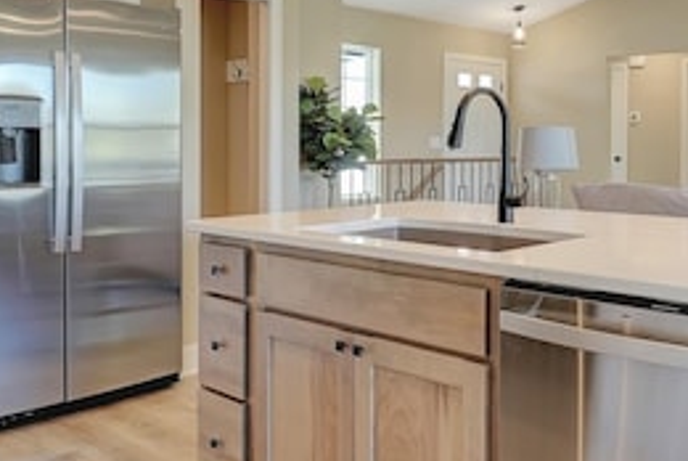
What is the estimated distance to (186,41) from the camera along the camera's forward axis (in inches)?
167

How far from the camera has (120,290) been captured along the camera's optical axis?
396 cm

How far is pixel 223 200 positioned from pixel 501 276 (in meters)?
4.49

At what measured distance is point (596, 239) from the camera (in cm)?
193

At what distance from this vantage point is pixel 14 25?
360cm

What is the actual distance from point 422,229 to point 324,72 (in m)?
3.73

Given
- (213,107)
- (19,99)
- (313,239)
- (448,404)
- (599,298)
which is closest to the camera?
(599,298)

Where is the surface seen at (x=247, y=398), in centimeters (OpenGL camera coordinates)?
(-26, -49, -254)

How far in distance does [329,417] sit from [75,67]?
2227 millimetres

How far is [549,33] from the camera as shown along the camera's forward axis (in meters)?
9.01

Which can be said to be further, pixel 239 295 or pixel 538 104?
pixel 538 104

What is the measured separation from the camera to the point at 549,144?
3.45m

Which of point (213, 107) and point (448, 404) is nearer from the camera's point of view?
point (448, 404)

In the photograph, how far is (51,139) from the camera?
3720 millimetres

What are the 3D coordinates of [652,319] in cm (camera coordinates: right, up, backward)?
(55, -16, -137)

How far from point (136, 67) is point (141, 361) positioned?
1.35 meters

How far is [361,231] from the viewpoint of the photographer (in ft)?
8.06

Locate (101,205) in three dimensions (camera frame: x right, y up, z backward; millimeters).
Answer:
(-1019, 127, -3857)

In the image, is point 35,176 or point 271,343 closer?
point 271,343

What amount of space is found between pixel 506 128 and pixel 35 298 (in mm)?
2331

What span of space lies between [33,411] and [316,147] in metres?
2.76

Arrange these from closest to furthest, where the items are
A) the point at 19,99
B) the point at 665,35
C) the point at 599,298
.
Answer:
1. the point at 599,298
2. the point at 19,99
3. the point at 665,35

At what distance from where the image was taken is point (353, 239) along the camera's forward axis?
6.89ft
